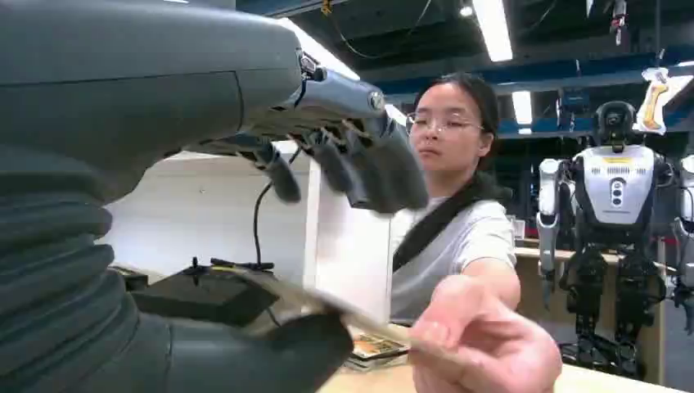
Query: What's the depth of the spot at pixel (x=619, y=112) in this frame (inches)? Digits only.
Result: 52.6
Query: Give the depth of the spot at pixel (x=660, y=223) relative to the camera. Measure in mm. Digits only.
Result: 1329
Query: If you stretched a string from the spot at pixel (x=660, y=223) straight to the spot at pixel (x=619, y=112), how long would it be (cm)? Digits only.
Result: 45.6
